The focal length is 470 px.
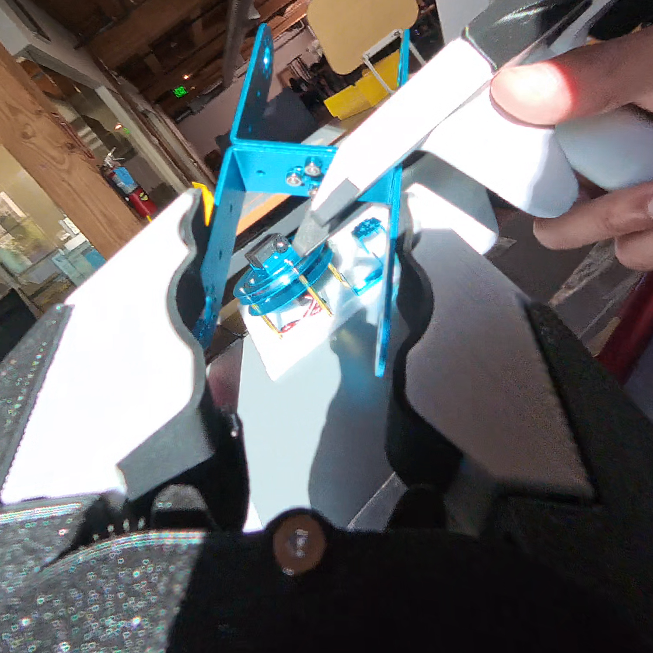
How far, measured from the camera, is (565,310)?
1.070ft

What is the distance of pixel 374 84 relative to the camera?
1.47 m

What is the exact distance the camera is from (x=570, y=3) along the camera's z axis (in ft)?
0.42

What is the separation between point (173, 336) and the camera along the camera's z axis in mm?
84

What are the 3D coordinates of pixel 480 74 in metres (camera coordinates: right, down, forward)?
(0.044, -0.072, 0.124)

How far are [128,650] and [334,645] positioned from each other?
19mm

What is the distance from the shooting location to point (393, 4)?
1269 millimetres

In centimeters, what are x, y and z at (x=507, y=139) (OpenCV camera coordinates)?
(5.5, -5.8, 13.8)

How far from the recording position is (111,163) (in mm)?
2484

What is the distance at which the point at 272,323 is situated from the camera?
1.967ft

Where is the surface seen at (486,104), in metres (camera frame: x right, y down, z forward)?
(0.049, -0.069, 0.137)

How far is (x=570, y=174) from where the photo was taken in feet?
0.47

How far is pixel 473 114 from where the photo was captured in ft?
0.44
